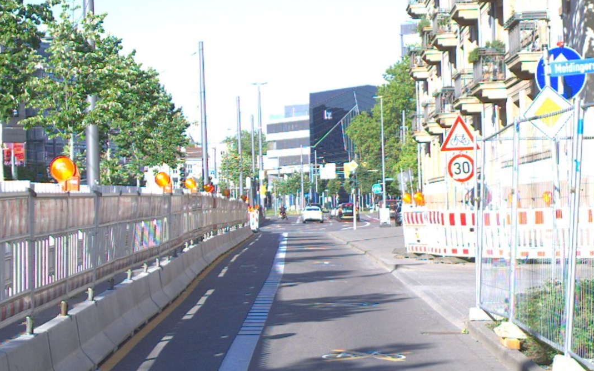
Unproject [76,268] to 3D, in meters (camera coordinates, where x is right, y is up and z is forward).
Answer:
(-1.83, -0.69, 15.82)

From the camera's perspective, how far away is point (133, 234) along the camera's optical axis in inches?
812

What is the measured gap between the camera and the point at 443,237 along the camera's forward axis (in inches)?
1579

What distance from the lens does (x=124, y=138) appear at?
5258 cm

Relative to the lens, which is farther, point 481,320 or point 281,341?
point 481,320

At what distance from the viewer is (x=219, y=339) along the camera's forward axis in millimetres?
20119

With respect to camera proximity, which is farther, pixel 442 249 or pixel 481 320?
pixel 442 249

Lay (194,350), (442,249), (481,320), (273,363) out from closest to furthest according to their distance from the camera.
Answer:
(273,363) → (194,350) → (481,320) → (442,249)

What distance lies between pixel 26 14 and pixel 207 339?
13.3 m

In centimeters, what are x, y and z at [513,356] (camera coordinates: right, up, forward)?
(203, -159, 1784)

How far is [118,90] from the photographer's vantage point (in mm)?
43172

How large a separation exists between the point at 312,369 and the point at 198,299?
1104 cm

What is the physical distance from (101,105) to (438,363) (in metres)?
26.3

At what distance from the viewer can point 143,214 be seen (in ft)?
69.8

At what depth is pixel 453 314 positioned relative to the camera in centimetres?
2426

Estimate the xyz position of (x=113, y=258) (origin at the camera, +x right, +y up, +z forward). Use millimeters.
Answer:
(-1807, -712, 18710)

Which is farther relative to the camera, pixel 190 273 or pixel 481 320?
pixel 190 273

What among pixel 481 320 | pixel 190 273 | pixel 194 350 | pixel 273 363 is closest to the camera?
pixel 273 363

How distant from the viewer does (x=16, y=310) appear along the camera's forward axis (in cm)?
1269

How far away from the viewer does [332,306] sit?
1032 inches

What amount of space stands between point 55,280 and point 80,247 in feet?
4.81

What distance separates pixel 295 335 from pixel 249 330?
124cm

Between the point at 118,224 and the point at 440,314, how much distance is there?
673 cm
